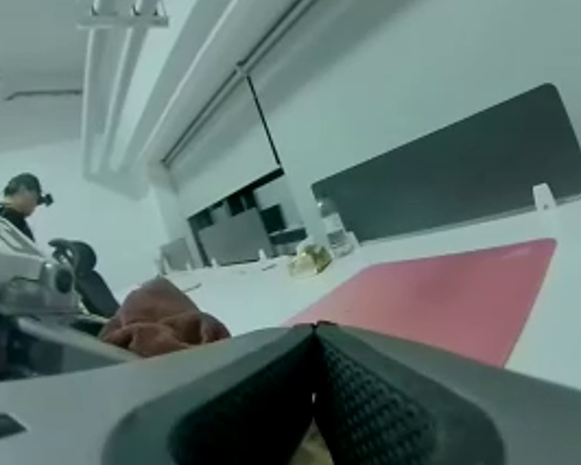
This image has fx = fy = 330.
delta depth pixel (223, 103) vs pixel (27, 293)? Round it. Answer: I'd say 1.8 meters.
Measure pixel (221, 164) to pixel (433, 103), straight line. Round it. Answer: About 1.6 meters, straight-line.
Judging by depth only, is pixel (221, 164) nearer to the viewer than pixel (433, 103)? Write 1 for yes and 0 for no. Answer: 0
From where the camera is, is pixel (411, 455) the more distant one compared to pixel (151, 206)? Write 1 for yes and 0 for no. Answer: 0
Is pixel (175, 101) less than 5 meters from the camera? Write 1 for yes and 0 for no. Answer: 1
What is the true 3D distance from pixel (411, 455) to pixel (151, 206)? Round it. Answer: roughly 3.4 meters
